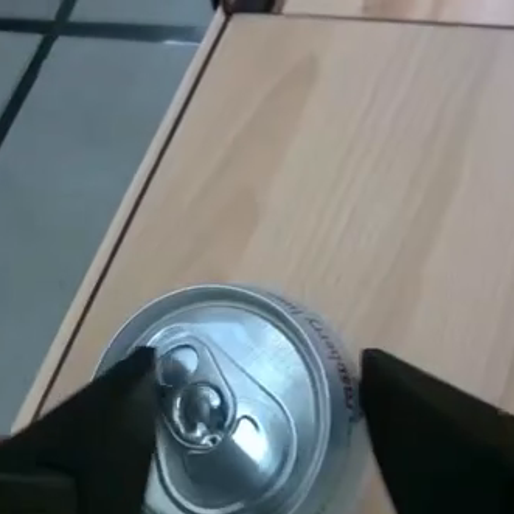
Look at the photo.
jaw tip to the silver can at (263,457) distance	1.9 centimeters
